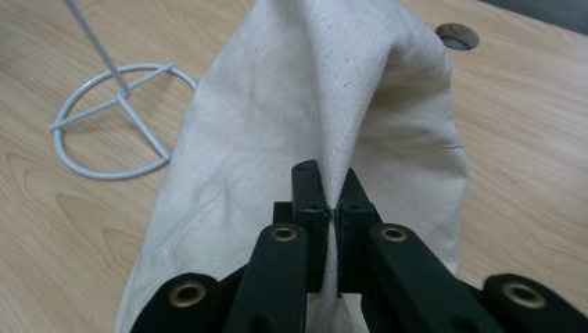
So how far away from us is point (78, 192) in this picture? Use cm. 24.4cm
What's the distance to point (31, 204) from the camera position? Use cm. 23.8cm
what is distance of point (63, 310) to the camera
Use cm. 20.0cm
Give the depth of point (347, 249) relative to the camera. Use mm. 79mm
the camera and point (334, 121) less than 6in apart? yep
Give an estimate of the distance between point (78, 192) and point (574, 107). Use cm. 46.1cm
